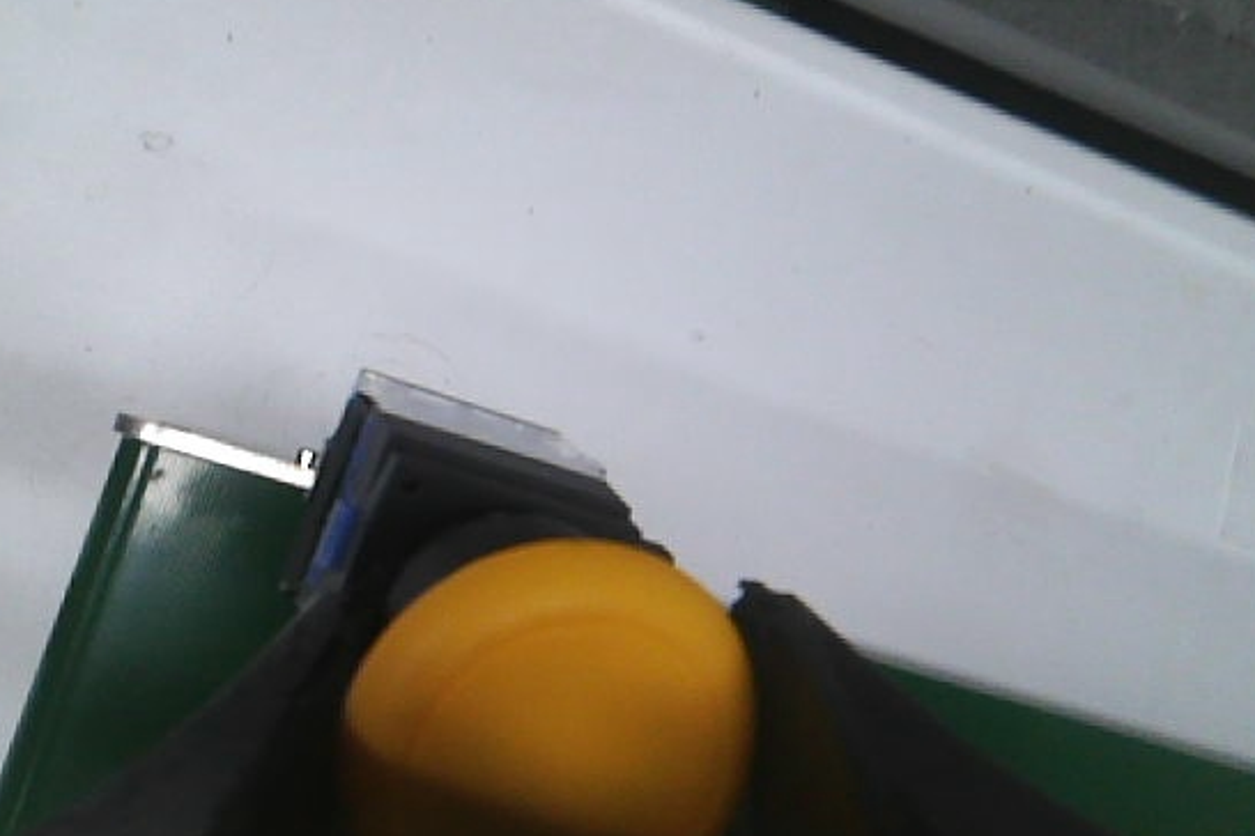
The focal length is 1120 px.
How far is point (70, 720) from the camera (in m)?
0.260
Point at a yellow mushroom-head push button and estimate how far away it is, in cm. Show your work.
Location: (555, 715)
Opposite edges: (345, 744), (750, 744)
Size in the image = 750 - 345 = 405 px
Real size: about 3.8 cm
Depth = focal length * real size / size in the image = 1120 * 3.8 / 405 = 10.5 cm
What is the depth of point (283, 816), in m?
0.088
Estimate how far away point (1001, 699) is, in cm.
31.1
